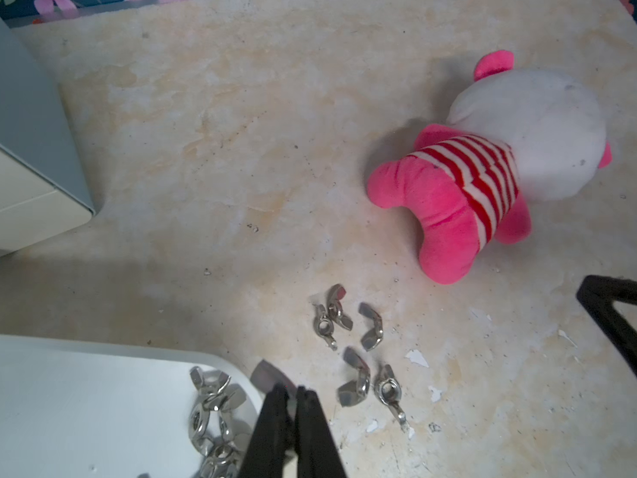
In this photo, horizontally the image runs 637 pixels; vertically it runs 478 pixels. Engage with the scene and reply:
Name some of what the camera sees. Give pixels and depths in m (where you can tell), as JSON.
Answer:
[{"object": "wing nut", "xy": [270, 375]}, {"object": "bench", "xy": [252, 137], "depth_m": 0.275}, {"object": "storage box", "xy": [30, 411], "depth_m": 0.190}]

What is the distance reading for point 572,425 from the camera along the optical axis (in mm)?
256

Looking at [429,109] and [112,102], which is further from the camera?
[429,109]

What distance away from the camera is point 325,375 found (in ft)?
0.76

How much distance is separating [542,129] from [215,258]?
275 mm

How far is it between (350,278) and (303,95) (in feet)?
0.59

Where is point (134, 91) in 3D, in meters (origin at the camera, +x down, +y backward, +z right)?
(-0.132, -0.266, -0.177)

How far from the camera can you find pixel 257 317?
0.767 ft

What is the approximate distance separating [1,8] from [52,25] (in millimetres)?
39

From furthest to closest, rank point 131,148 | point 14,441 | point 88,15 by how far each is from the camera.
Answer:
point 88,15
point 131,148
point 14,441

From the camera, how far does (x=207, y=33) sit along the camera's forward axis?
0.978 ft

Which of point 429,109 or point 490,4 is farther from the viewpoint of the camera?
point 490,4

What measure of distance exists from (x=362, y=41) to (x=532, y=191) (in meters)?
0.23

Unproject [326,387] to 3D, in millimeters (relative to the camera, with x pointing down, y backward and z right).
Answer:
(110, -230, 6)

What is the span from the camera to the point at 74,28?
0.27 metres

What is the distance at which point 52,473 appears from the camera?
18.3cm

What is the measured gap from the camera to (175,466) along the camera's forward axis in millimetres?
198

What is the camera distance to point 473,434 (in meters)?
0.24
